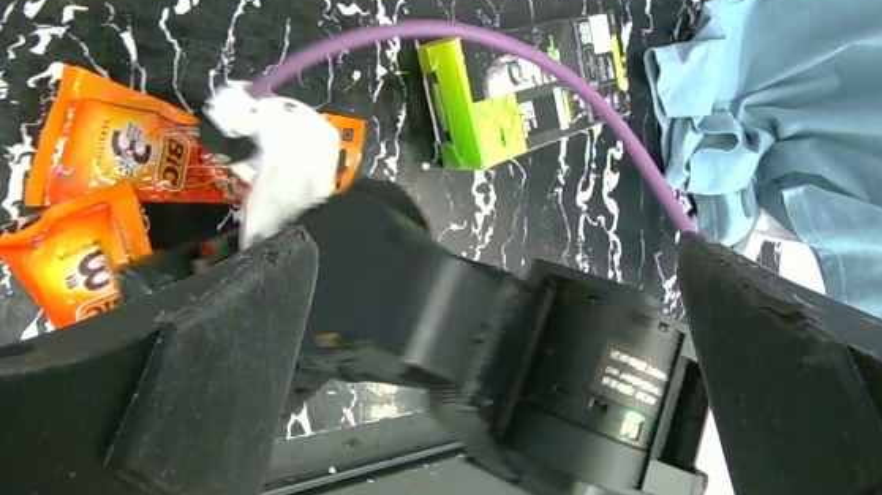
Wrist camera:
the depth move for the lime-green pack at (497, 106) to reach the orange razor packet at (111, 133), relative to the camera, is closer
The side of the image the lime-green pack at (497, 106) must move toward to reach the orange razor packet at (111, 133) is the left.
